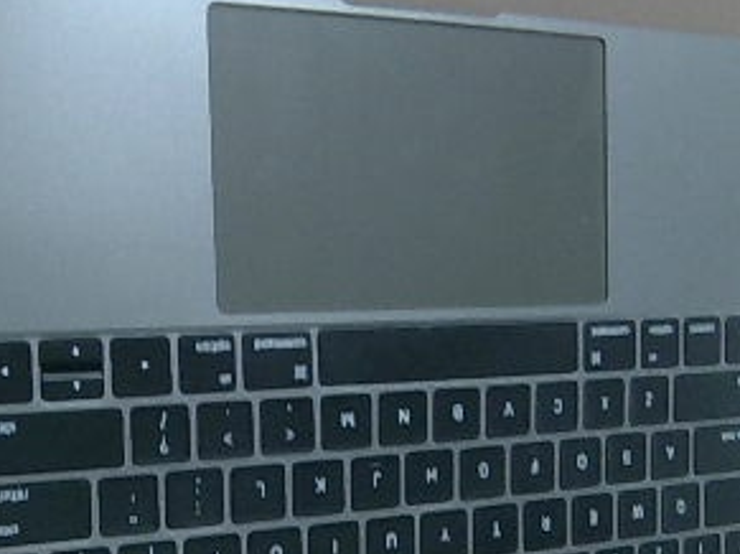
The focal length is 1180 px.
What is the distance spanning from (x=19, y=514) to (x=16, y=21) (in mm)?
127

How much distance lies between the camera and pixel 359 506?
13.60 inches

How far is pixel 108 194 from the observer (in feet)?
1.029

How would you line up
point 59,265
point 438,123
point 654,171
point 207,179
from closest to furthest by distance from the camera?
1. point 59,265
2. point 207,179
3. point 438,123
4. point 654,171

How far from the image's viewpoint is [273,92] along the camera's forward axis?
1.111 feet

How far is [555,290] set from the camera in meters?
0.383

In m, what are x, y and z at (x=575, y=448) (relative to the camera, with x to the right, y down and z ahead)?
(0.066, 0.056, 0.385)

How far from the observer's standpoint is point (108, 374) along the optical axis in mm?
312

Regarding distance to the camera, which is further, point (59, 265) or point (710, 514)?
point (710, 514)

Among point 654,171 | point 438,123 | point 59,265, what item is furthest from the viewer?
point 654,171

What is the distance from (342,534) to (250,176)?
0.107 meters

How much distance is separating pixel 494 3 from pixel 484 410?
0.418 ft

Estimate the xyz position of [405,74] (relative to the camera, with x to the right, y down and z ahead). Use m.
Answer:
(0.010, -0.059, 0.359)

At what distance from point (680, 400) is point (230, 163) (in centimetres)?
17.8

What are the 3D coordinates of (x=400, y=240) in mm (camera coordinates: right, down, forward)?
(9, -11, 356)

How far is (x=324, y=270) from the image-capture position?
343mm

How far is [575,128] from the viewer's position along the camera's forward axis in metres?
0.389

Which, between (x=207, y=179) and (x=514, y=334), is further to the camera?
(x=514, y=334)

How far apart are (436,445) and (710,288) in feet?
0.392

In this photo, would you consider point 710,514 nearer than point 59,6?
No

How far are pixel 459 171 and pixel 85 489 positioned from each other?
148 mm

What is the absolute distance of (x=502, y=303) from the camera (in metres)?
0.373

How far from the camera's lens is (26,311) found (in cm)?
30.2
